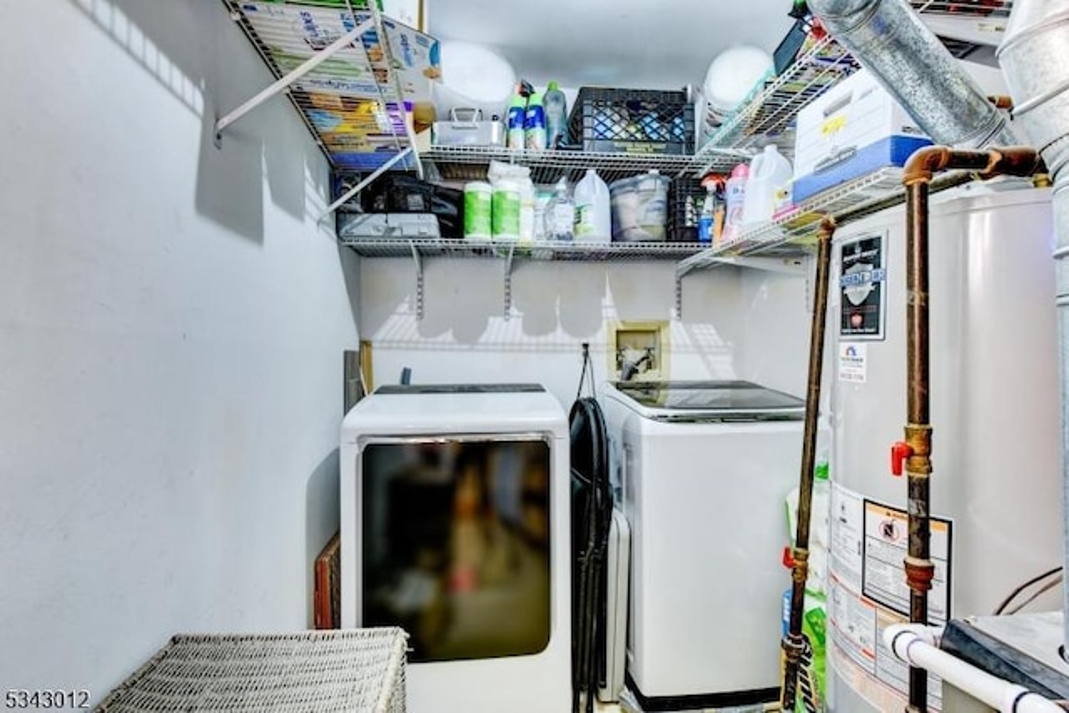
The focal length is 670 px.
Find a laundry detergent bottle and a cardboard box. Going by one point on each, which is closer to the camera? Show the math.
Laundry detergent bottle: at (734, 202), depth ≈ 234.5 cm
Cardboard box: at (851, 136), depth ≈ 164.3 cm
Comparison: 164.3 < 234.5
Answer: cardboard box
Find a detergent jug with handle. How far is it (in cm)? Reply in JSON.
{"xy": [765, 186], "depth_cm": 215.2}
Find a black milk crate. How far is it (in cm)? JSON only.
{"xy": [633, 121], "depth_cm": 255.8}
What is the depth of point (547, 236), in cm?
256.5
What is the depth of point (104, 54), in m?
1.179
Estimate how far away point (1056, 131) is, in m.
1.094
